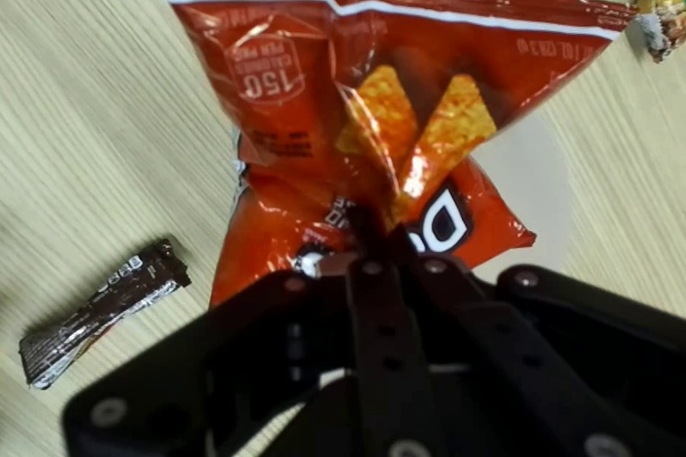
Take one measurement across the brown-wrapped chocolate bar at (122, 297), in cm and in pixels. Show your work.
Physical span ≈ 12.0 cm
Endpoints: (24, 370), (177, 257)
Span in pixels = √((177 − 24)² + (370 − 257)²) = 190 px
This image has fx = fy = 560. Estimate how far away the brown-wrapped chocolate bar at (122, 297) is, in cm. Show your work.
Depth = focal length × physical span / span in pixels = 560 × 12.0 / 190 = 35.4 cm
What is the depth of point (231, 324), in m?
0.11
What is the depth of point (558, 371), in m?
0.09
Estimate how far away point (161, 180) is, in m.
0.37
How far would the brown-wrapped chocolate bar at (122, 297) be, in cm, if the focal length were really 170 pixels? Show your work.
Depth = focal length × physical span / span in pixels = 170 × 12.0 / 190 = 10.7 cm
